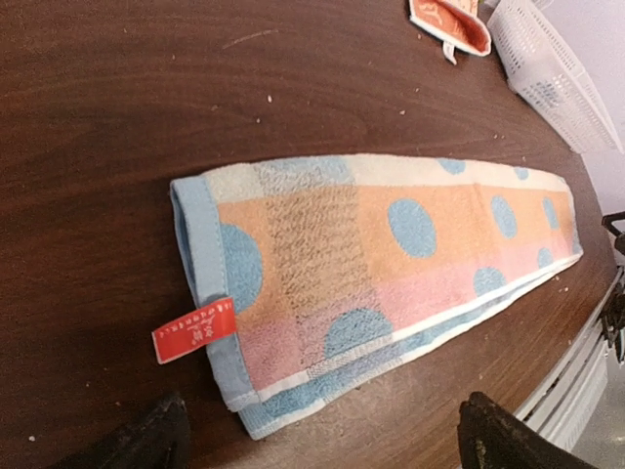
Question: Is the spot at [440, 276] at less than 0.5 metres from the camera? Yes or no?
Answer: Yes.

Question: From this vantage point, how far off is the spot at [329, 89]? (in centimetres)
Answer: Depth: 22.9 centimetres.

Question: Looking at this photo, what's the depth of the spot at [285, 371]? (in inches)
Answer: 5.8 inches, roughly.

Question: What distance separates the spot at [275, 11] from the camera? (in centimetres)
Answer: 23.1 centimetres.

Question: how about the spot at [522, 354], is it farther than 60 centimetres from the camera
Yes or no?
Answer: No.

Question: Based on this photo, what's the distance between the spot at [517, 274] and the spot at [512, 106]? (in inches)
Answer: roughly 11.5 inches

